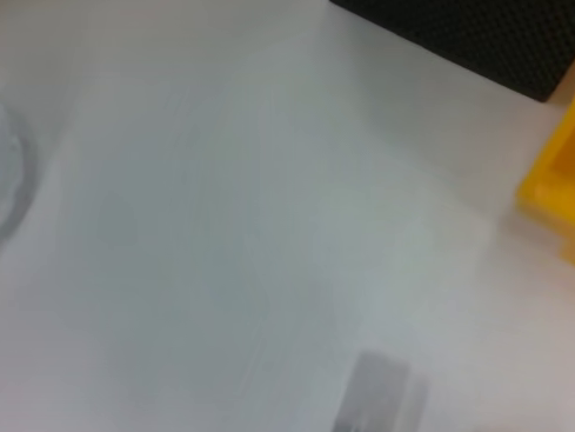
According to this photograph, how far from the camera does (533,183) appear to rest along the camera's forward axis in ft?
0.43

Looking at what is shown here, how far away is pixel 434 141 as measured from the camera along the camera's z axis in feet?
0.65

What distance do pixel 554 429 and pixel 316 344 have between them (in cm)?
6.5

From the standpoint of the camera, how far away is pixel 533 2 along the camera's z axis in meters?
0.15

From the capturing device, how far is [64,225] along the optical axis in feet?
0.69

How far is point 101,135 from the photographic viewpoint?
0.701 feet

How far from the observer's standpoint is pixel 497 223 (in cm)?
19.2

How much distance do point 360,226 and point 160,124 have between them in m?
0.07

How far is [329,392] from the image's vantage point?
19.0 cm

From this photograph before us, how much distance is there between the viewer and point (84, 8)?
8.74 inches

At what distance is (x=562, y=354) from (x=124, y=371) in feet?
0.39

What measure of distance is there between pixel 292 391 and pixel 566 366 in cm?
7.2

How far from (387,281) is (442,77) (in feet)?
0.20

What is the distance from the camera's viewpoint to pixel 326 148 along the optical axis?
203 millimetres

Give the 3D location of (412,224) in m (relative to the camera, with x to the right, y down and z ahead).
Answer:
(0.034, 0.002, 0.195)

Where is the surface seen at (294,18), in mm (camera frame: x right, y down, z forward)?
(2, -58, 211)

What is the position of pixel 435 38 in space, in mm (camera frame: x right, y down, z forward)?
(40, -48, 193)

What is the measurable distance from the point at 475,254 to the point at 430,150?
3.2 centimetres
